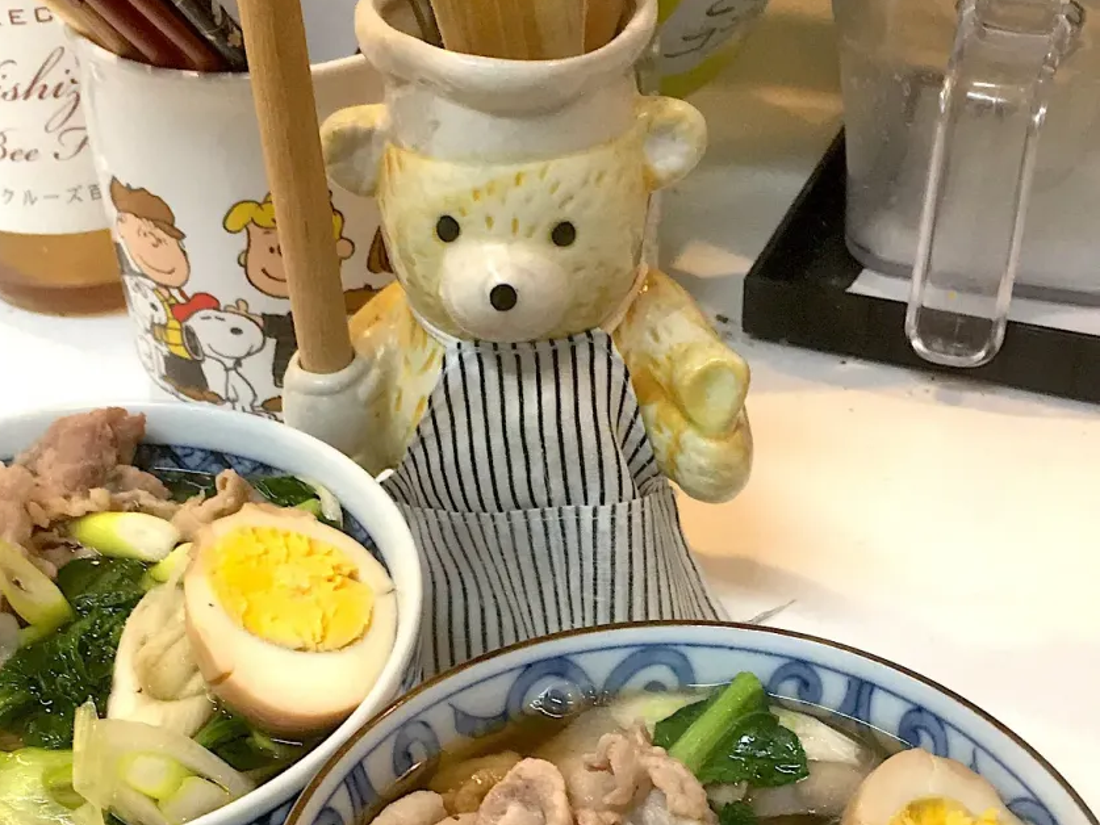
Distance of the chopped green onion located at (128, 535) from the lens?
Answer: Approx. 49.9 cm.
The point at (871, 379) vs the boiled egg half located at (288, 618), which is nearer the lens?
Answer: The boiled egg half located at (288, 618).
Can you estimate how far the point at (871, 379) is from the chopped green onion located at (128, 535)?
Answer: Approx. 24.8 cm.
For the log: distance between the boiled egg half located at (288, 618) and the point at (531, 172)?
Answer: Approx. 10.3 cm.
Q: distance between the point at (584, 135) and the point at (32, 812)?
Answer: Approx. 17.2 cm.
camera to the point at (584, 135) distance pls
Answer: Approx. 42.4 cm.
